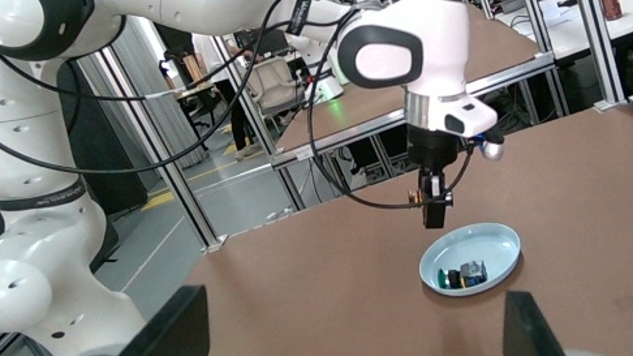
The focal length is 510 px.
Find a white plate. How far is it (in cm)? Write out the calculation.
Pixel: (492, 244)
Edges: (420, 274), (520, 246)
Span in the image = √((520 - 420)² + (274 - 246)²) = 104 px
True span ≈ 18.2 cm
Depth = focal length × true span / span in the image = 510 × 18.2 / 104 = 89.2 cm
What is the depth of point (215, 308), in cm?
107.6
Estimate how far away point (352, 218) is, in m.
1.24
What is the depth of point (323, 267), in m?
1.07
